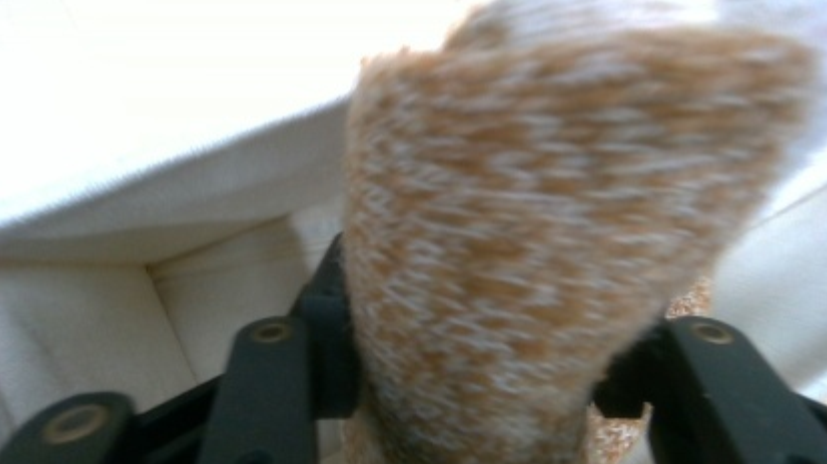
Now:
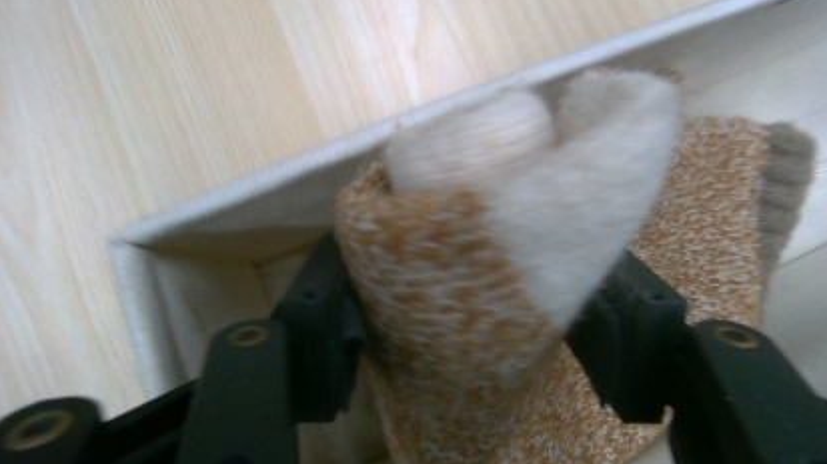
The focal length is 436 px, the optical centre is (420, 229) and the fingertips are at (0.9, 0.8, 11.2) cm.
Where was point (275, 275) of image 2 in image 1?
[179, 279]
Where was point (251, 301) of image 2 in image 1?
[143, 321]
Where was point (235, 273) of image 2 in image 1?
[119, 280]
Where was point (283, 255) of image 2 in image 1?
[190, 252]
